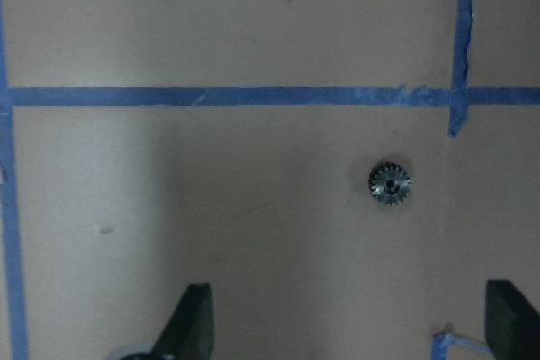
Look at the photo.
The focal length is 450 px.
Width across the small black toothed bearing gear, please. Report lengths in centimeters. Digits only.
2.4

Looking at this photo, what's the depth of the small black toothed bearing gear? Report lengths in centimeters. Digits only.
24.6

